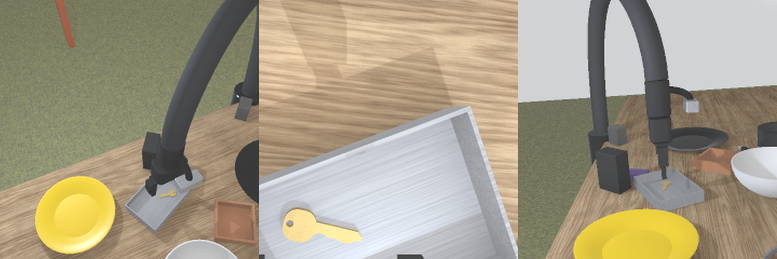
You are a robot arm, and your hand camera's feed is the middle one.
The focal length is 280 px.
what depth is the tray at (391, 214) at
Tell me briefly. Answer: Roughly 16.6cm.
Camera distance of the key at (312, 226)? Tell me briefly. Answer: Approximately 15.0cm.
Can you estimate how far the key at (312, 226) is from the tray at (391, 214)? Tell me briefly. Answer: Around 4.6cm, point to point.
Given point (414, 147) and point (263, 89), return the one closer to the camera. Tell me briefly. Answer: Looks like point (263, 89).
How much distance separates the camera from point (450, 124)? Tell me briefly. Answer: Approximately 17.3cm.
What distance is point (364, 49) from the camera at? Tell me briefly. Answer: I'd say 16.0cm.
